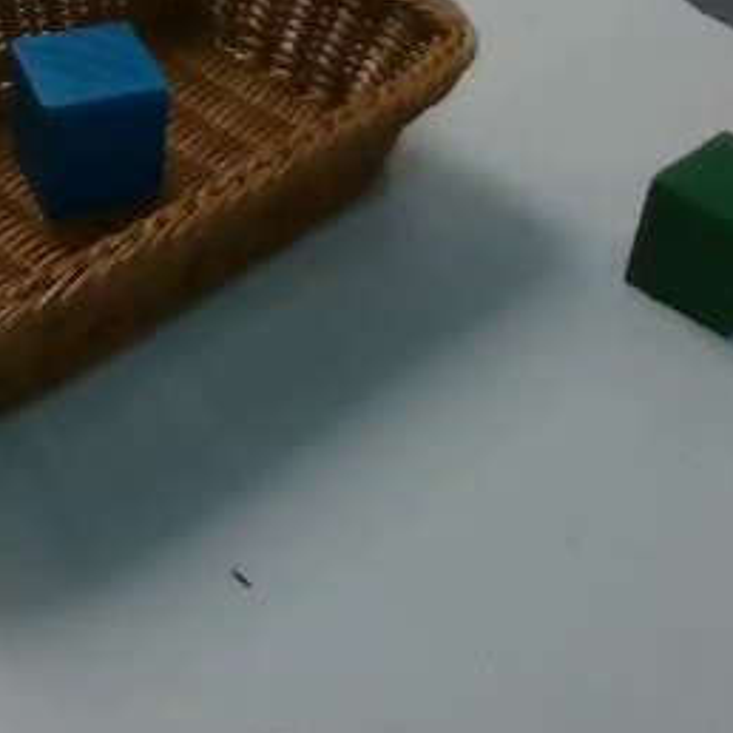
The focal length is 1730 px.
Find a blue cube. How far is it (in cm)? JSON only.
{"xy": [92, 112], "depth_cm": 64.5}
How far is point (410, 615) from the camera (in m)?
0.551
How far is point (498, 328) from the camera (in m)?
0.658
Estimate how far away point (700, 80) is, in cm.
79.7
